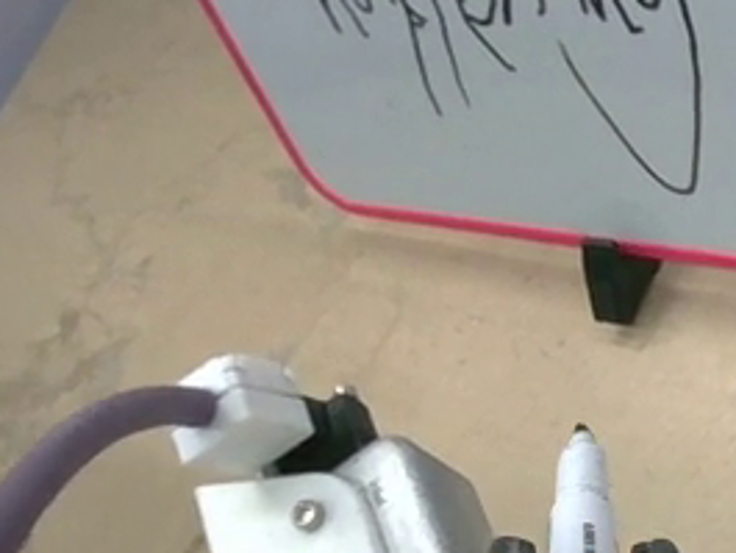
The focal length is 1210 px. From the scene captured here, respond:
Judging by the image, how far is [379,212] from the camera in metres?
0.508

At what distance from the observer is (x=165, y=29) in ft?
2.383

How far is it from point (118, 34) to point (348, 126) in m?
0.317

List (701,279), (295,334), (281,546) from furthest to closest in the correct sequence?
1. (295,334)
2. (701,279)
3. (281,546)

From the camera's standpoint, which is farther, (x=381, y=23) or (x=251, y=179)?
(x=251, y=179)

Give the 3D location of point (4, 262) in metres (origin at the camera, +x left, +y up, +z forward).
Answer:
(0.190, 0.004, 0.700)

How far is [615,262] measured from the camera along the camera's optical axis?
1.339 feet

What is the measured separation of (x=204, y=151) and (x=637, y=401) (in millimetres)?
309

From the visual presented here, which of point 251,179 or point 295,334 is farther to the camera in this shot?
point 251,179

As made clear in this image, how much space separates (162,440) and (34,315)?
145 millimetres

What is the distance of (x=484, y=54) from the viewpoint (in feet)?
1.313

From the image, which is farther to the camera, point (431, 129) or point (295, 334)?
point (295, 334)

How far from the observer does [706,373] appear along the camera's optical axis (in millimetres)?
393

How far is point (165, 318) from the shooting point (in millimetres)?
590

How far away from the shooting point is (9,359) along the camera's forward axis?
0.650 metres

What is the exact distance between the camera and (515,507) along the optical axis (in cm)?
41.4

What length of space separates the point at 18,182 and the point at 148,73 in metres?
0.099

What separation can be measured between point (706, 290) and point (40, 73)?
0.501m

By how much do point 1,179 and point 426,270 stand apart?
343 millimetres

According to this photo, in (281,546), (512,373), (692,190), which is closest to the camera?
(281,546)

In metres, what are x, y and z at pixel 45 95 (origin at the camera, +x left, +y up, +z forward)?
(0.182, 0.102, 0.771)

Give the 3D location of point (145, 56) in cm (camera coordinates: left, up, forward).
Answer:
(11.8, 11.9, 72.6)

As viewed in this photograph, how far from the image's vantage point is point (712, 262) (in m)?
0.393
